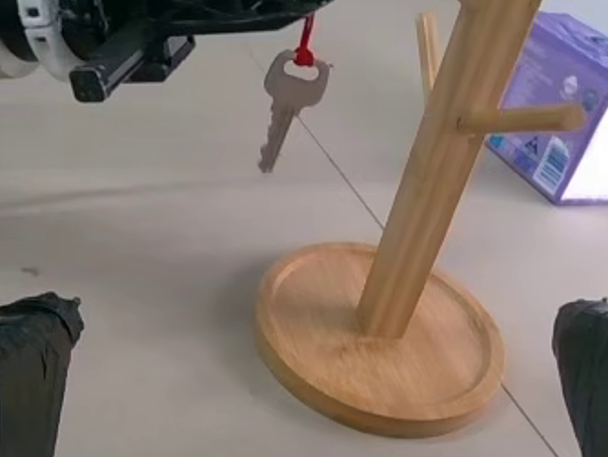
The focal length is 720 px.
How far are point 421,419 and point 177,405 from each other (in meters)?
0.104

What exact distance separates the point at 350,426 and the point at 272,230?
141 mm

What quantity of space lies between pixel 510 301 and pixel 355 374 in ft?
0.426

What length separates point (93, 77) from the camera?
0.271m

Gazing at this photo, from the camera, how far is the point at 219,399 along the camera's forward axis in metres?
0.306

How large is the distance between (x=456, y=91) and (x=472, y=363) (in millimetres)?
135

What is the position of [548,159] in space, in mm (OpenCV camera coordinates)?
(168, -47, 513)

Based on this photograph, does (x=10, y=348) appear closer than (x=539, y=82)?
Yes

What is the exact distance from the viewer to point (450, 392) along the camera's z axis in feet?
1.076

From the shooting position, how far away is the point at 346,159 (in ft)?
1.655

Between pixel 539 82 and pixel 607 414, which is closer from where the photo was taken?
pixel 607 414

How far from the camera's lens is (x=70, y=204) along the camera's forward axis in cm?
38.9

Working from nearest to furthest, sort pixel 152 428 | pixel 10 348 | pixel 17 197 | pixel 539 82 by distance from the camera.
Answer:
pixel 10 348 → pixel 152 428 → pixel 17 197 → pixel 539 82

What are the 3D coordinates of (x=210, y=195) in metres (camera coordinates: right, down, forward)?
(-0.056, -0.019, 0.428)

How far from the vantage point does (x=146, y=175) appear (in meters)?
0.428

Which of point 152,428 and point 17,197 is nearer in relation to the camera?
point 152,428

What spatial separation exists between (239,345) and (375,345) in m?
0.064

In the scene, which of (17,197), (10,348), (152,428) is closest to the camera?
(10,348)

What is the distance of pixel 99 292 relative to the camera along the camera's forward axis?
0.341m

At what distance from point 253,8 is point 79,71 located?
0.233 ft

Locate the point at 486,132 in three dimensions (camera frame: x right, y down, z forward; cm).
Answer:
(7.1, -3.7, 29.0)

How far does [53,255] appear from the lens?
1.160 feet

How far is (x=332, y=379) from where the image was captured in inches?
12.45
